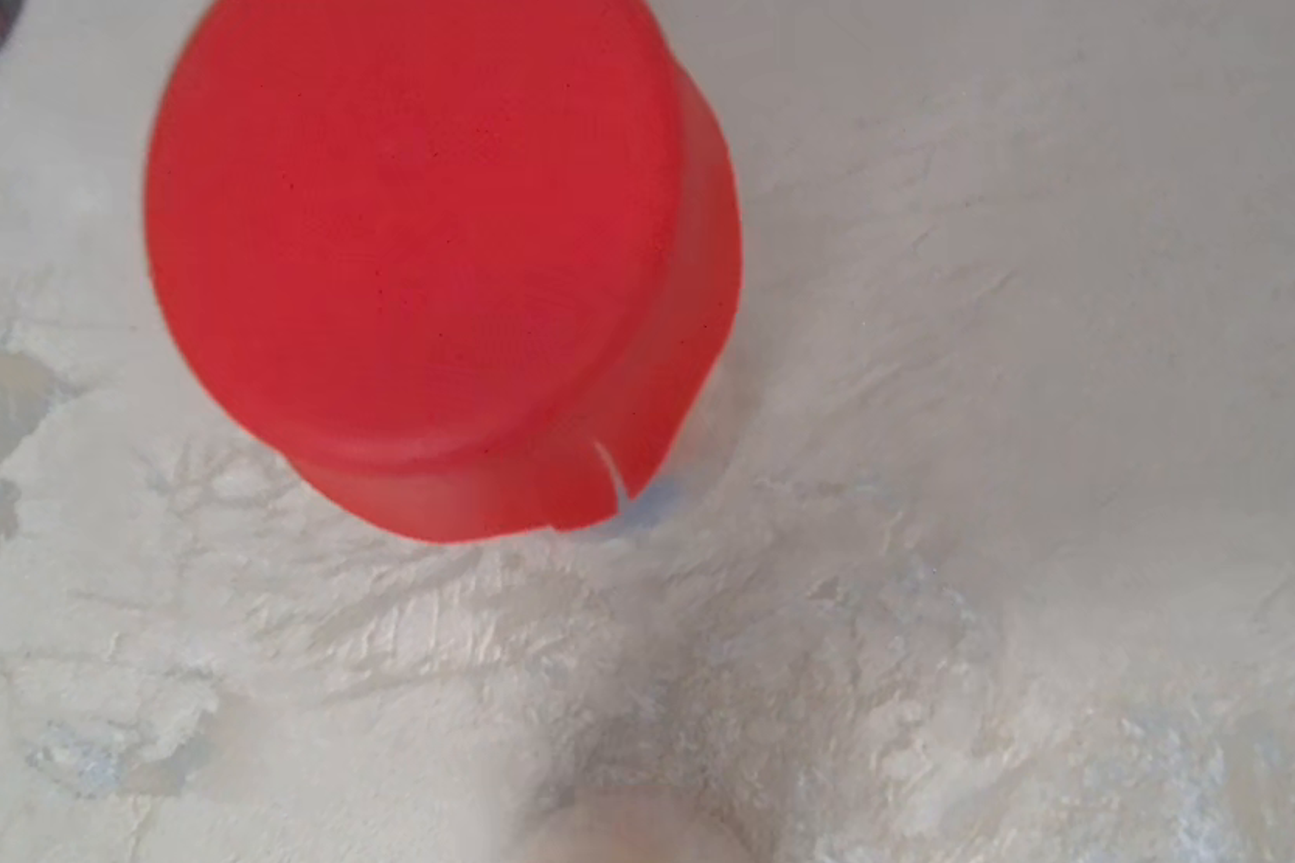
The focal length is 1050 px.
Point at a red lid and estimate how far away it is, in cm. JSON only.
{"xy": [440, 213], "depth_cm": 12.2}
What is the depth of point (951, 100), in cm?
21.4
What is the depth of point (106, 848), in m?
0.229
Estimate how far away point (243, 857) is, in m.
0.224
